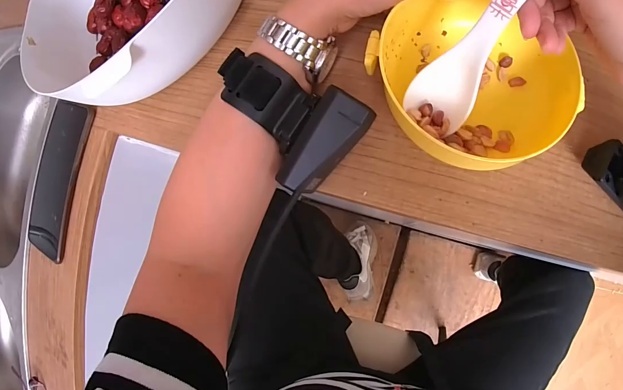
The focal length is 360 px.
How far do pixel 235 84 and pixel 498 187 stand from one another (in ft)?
0.610

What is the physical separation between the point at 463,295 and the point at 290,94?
2.908 ft

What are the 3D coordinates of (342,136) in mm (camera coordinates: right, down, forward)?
(18, -35, 210)

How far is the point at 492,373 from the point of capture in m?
0.381

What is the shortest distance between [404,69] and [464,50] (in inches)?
2.45

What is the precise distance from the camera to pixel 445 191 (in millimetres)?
230

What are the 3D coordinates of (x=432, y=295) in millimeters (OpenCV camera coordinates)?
(330, 284, 924)

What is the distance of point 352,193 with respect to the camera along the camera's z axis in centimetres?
24.1

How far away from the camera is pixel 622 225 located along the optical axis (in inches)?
7.60

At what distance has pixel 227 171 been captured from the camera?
0.209 meters

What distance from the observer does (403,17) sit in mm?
214

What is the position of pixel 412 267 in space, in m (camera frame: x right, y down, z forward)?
(0.277, 0.201, 0.941)

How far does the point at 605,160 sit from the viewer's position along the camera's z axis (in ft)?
0.561

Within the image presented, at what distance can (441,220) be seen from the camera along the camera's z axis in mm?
229

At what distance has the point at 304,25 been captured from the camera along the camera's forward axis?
0.644ft

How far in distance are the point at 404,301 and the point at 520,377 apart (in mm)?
571
